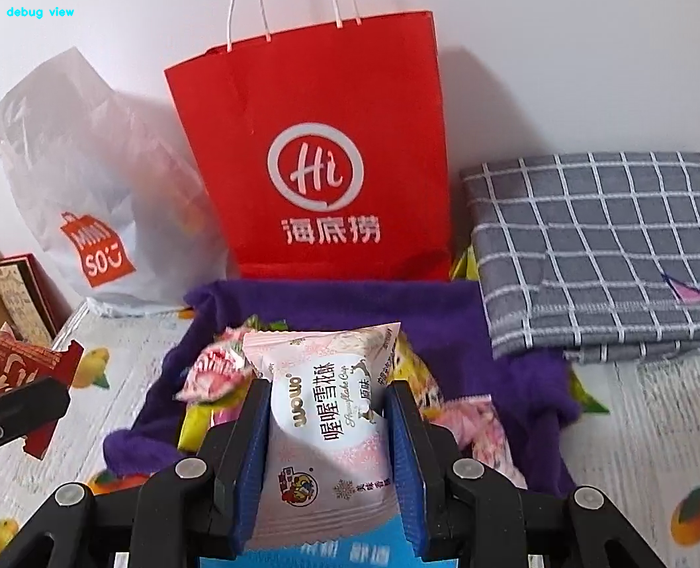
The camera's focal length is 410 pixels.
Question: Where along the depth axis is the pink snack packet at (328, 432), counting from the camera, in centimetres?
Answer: 10.1 cm

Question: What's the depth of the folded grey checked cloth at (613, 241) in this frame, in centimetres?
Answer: 35.2 cm

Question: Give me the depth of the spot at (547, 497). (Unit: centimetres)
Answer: 7.3 cm

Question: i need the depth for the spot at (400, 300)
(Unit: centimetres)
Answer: 39.4 cm

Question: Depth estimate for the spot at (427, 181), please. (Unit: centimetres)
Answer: 33.6 cm

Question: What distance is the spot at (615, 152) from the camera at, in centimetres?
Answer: 38.2 cm

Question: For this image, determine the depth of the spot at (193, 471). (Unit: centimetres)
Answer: 7.3 cm

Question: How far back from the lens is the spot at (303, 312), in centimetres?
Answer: 41.9 cm

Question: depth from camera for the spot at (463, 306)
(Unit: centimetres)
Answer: 37.7 cm

